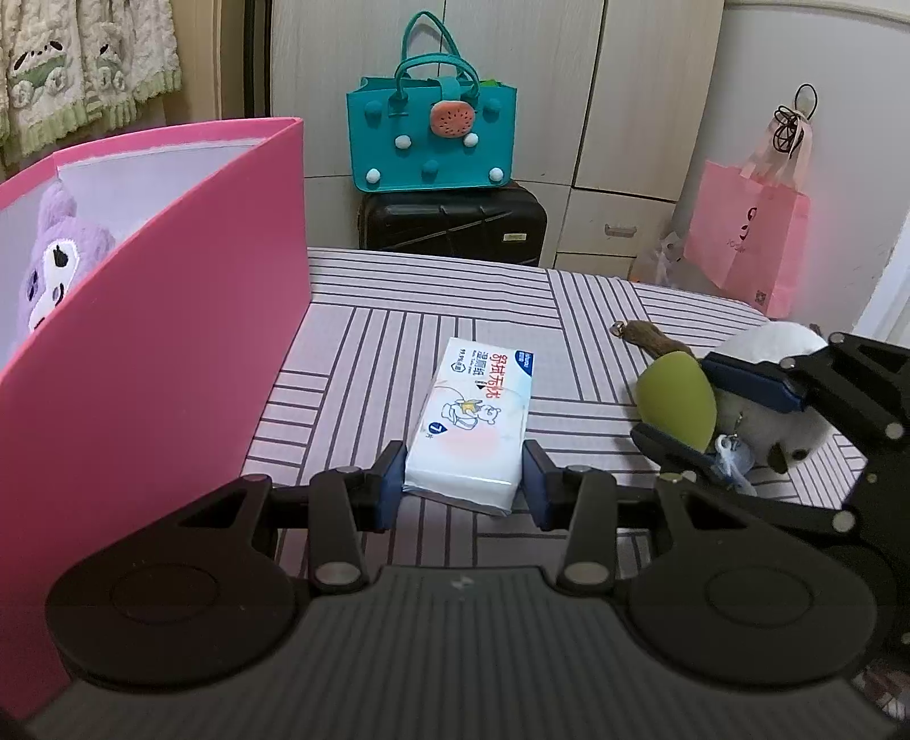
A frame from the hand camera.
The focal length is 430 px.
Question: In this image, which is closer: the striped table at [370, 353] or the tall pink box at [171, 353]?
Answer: the tall pink box

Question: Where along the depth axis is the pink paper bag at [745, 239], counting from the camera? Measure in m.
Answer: 0.709 m

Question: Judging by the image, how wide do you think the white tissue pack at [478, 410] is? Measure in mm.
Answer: 41 mm

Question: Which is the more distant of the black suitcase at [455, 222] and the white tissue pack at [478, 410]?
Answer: the black suitcase

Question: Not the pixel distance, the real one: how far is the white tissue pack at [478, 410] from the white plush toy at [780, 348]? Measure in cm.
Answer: 14.3 cm

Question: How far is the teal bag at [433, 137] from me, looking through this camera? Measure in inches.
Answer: 26.4 in

